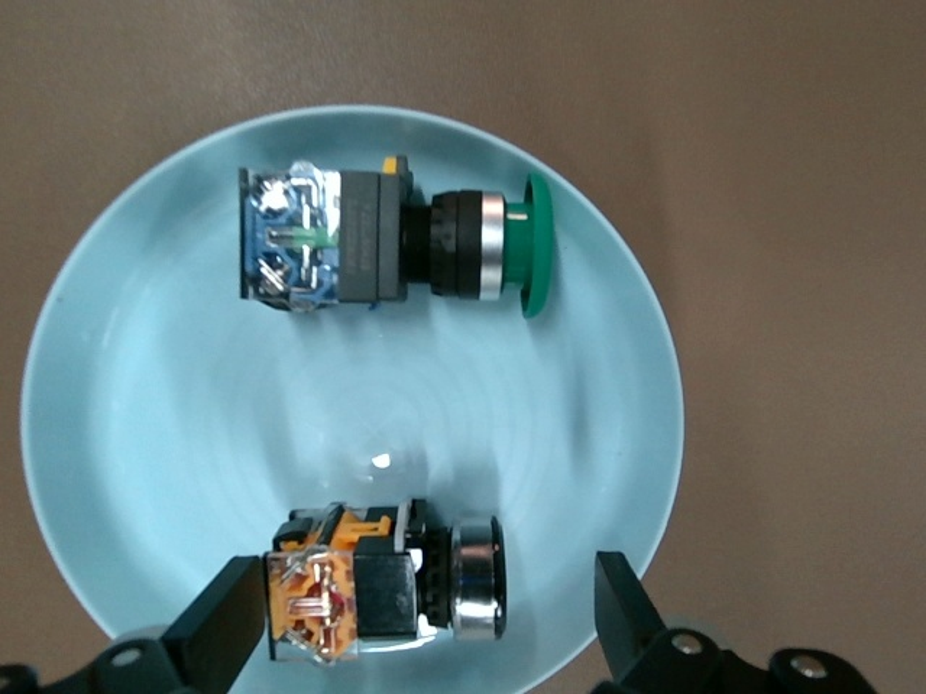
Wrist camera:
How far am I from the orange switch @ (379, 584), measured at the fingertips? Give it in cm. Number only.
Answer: 1.9
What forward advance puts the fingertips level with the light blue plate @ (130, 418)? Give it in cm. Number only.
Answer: 0.8
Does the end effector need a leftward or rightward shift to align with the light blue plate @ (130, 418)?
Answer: left
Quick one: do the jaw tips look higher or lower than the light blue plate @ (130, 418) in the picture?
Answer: lower
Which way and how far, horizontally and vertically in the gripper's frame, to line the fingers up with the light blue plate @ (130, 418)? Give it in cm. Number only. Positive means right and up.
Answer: [-9.2, 4.2]
